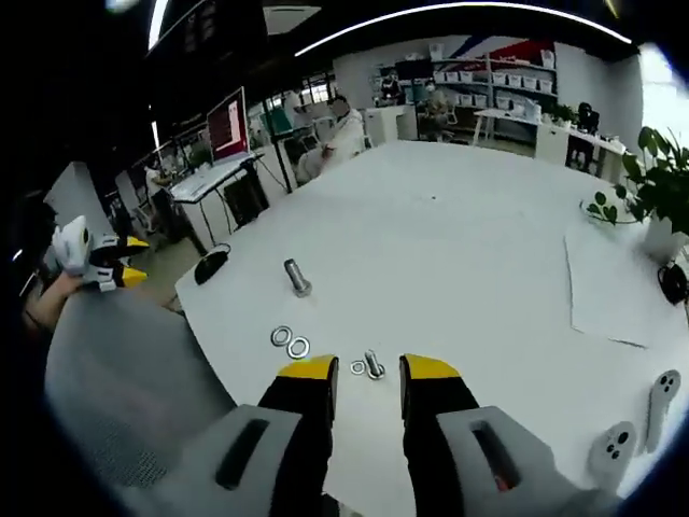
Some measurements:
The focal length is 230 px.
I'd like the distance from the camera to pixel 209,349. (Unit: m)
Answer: 0.312 m.
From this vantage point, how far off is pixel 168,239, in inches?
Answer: 118.2 in.
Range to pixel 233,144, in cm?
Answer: 66.2 cm.
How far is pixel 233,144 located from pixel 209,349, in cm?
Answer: 69.9 cm.
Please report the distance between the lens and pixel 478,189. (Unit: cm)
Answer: 55.0 cm.
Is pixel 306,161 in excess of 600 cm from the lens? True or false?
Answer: False.
